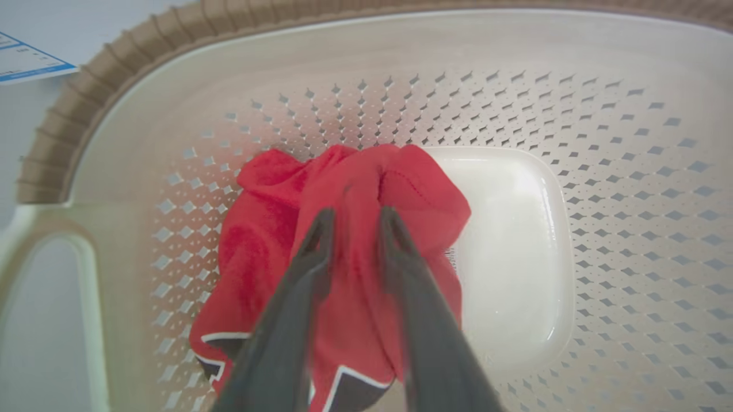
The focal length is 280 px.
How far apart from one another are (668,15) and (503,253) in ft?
0.607

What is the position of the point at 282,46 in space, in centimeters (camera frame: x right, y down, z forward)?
(-3.3, -6.3, 11.0)

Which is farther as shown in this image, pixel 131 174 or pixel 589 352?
pixel 589 352

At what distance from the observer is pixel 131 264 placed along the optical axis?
113mm

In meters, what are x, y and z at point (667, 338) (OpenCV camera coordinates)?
(0.184, 0.082, 0.167)

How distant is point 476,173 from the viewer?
0.805ft

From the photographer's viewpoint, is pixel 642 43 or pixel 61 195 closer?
pixel 61 195

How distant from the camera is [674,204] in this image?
161mm

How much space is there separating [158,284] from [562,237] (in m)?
0.284

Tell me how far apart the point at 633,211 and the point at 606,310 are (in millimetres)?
78

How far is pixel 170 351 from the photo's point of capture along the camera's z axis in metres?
0.128

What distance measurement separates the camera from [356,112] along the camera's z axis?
0.170 m

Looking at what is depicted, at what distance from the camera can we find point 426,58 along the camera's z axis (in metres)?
0.127

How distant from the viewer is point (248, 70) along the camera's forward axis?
0.389 ft

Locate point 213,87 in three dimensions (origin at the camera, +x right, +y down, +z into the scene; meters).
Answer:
(-0.066, -0.051, 0.120)

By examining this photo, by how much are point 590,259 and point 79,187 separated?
30.7 cm

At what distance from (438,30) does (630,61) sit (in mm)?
92

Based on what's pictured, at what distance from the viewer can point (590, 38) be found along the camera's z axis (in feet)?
0.369

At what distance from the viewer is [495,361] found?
0.794 feet

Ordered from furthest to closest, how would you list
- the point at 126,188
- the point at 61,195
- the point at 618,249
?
the point at 618,249 → the point at 126,188 → the point at 61,195

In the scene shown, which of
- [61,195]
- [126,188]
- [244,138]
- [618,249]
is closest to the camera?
[61,195]

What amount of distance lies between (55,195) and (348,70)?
0.119 m
